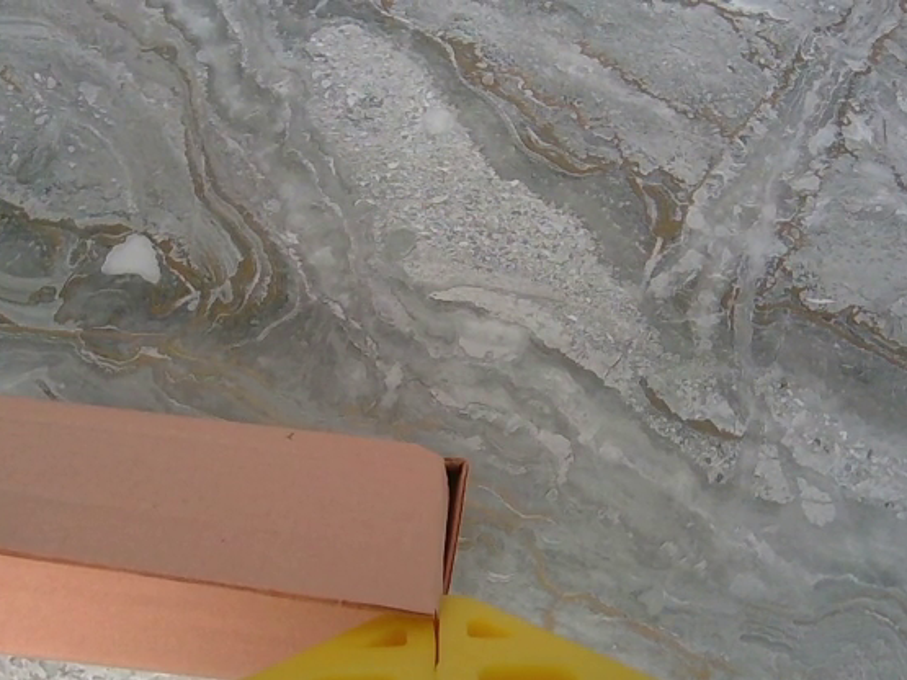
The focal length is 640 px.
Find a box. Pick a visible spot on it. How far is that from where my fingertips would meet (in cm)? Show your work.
Where the fingertips would meet: pixel (435, 634), depth ~ 9.3 cm
Box: pixel (93, 535), depth ~ 9.1 cm
Forward = object depth - fingertip depth = 9.1 - 9.3 = -0.2 cm
Right of the fingertips ~ -4.9 cm
Down from the fingertips ~ -1.5 cm
Distance = sqrt(forward**2 + right**2 + down**2) = sqrt((-0.2)**2 + (-4.9)**2 + (-1.5)**2) = 5.1 cm
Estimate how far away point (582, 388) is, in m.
0.226
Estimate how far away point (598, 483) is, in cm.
21.8
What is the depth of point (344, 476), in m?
0.105
